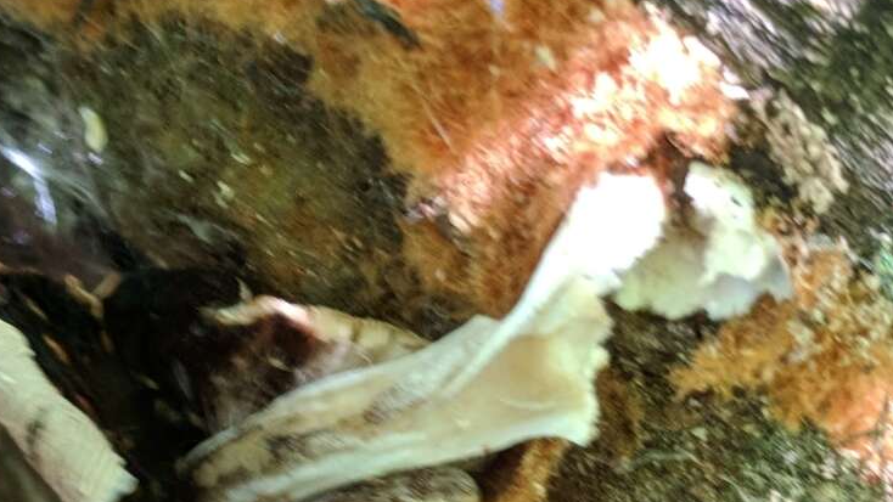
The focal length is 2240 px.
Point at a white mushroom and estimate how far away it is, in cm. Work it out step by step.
Pixel: (336, 398)
Endpoints: (45, 480), (785, 278)
Span in the image = √((785 - 45)² + (480 - 278)²) = 767 px
Actual span ≈ 6.4 cm
Depth = focal length × actual span / span in the image = 2240 × 6.4 / 767 = 18.7 cm
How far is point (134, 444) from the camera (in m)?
0.192
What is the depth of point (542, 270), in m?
0.175
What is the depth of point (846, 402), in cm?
17.7
